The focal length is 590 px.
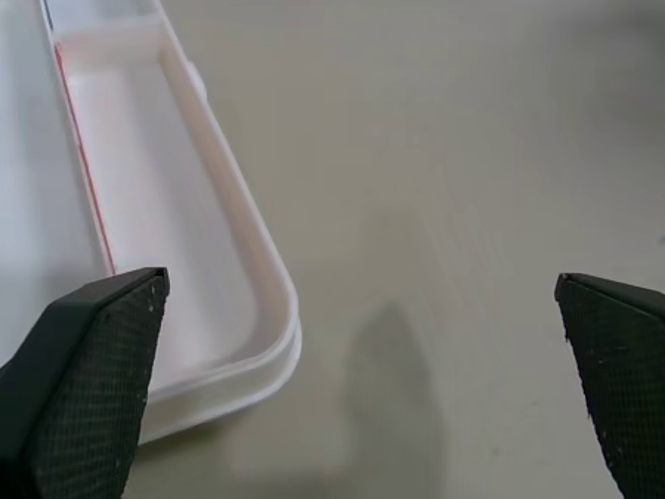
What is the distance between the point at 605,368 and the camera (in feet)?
0.288

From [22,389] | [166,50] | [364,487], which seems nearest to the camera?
[22,389]

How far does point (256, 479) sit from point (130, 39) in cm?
17.0

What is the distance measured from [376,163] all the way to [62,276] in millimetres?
102

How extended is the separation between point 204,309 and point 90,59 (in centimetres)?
11.9

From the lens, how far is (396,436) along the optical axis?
13.7 centimetres

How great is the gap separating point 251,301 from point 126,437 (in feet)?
0.259

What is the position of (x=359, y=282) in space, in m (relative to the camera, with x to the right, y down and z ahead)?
(0.007, 0.009, 0.163)

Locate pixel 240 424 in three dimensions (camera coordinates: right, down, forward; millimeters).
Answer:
(-22, 41, 135)

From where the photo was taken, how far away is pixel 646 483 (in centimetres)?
7.6

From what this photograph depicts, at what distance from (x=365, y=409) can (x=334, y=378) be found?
0.035ft

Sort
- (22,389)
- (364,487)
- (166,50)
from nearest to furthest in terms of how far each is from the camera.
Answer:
(22,389) → (364,487) → (166,50)

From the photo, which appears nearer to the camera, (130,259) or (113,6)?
(130,259)

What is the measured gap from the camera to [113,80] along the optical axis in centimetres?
21.3

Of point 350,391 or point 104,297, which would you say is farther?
point 350,391

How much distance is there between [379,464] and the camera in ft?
0.435

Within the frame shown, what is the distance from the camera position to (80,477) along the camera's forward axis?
0.066 m

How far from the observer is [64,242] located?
0.166 meters

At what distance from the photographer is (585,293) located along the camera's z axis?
0.095 meters

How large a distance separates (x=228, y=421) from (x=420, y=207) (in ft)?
0.289

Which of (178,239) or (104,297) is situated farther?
(178,239)

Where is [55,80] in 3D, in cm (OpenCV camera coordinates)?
(-9.8, -6.0, 20.5)

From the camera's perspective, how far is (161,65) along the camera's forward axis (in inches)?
8.65
